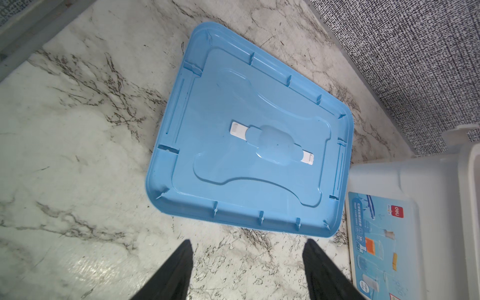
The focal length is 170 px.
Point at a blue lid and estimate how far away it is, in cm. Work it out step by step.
Pixel: (250, 161)
Opposite edges: (239, 225), (268, 54)
Apparent size = sqrt((268 - 239)^2 + (225 - 54)^2) = 173 px
Physical size ≈ 25.1 cm
Distance = focal length * physical size / apparent size = 170 * 25.1 / 173 = 24.7 cm
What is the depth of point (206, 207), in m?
0.228
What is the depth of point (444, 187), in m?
0.207
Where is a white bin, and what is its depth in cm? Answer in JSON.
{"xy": [432, 246], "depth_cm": 22.2}
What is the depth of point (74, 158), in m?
0.176
